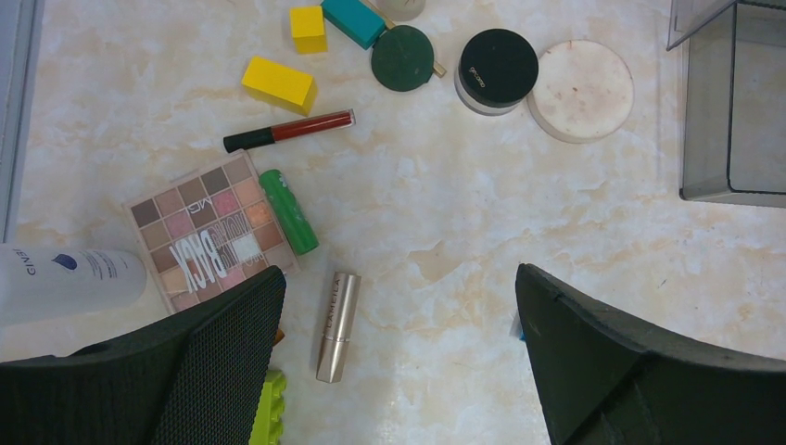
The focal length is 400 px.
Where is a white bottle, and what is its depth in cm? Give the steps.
Location: (58, 282)
Endpoints: (73, 248), (73, 313)
Apparent size = 313 - 248 = 65 px
Actual size: about 3.9 cm
Distance = focal length * actual size / apparent size = 400 * 3.9 / 65 = 24.0 cm
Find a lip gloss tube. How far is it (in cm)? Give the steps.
Location: (258, 138)
Endpoints: (224, 146), (354, 116)
Apparent size = sqrt((354 - 224)^2 + (146 - 116)^2) = 133 px
Actual size: about 10.4 cm
Distance = focal length * actual size / apparent size = 400 * 10.4 / 133 = 31.3 cm
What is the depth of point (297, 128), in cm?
31.4
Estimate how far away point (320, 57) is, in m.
0.333
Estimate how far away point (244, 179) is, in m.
0.316
